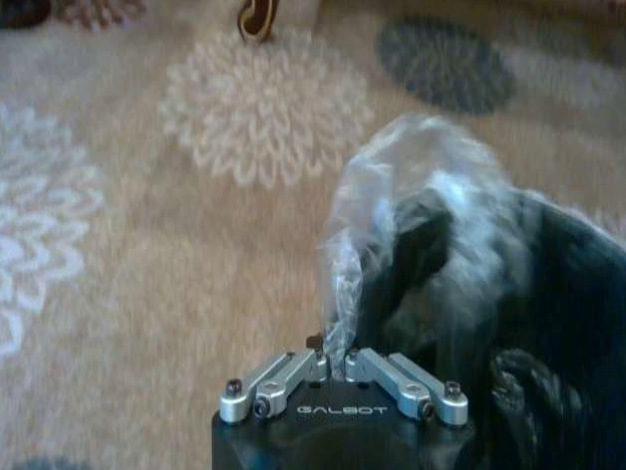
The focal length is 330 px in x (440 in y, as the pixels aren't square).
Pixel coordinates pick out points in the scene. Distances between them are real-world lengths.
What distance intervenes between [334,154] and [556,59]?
2.473 ft

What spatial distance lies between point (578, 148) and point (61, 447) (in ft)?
3.342

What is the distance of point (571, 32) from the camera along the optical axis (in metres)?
1.010

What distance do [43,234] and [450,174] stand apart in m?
0.578

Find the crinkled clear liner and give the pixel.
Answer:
[343,294]

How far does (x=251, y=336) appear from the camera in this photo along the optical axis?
0.451 meters

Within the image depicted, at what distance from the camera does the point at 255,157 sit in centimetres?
62.3

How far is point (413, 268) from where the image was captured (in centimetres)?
20.0

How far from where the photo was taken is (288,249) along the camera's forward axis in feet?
1.734

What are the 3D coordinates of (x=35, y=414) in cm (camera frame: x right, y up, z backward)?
(-32.5, -15.7, -37.9)

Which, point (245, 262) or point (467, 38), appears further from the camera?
point (467, 38)

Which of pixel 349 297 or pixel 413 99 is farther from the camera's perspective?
pixel 413 99

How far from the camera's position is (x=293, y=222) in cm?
55.5

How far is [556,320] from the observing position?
0.206m

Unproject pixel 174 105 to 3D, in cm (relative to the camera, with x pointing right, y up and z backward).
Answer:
(-28.7, 20.0, -67.1)

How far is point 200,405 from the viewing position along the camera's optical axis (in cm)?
40.1

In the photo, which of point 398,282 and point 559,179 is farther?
point 559,179

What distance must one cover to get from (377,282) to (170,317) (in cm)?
36.7
